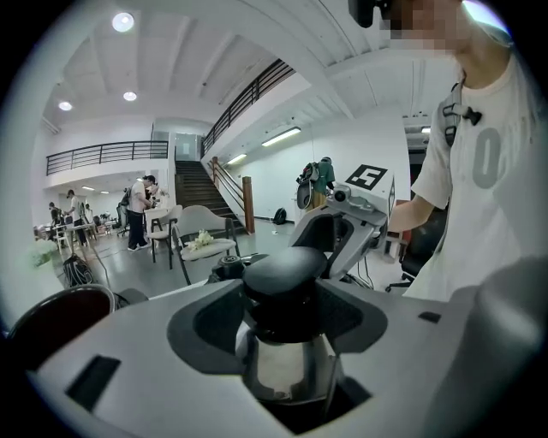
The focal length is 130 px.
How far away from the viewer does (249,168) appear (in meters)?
4.55

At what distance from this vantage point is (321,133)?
8.719ft

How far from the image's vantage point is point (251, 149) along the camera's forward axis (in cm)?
418.8

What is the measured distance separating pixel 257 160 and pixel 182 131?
4064 mm

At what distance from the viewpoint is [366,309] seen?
0.05 m

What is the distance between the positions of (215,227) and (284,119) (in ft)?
9.22

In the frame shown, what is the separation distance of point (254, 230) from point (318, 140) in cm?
264.2

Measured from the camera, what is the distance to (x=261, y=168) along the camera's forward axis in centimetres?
413.8

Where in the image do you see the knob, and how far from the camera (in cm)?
[287, 275], 9.6 cm

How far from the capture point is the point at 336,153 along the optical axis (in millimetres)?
2526

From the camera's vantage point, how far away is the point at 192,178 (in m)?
3.87

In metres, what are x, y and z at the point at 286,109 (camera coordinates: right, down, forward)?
(0.163, -1.952, 1.942)

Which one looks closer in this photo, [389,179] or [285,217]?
[389,179]

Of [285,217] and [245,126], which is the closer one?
[245,126]

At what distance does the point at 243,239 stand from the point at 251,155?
129.97 inches

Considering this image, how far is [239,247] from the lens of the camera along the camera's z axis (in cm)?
216.7

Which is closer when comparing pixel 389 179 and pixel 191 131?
pixel 389 179

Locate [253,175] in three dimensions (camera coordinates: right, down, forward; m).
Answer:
(-0.841, -1.501, 4.473)
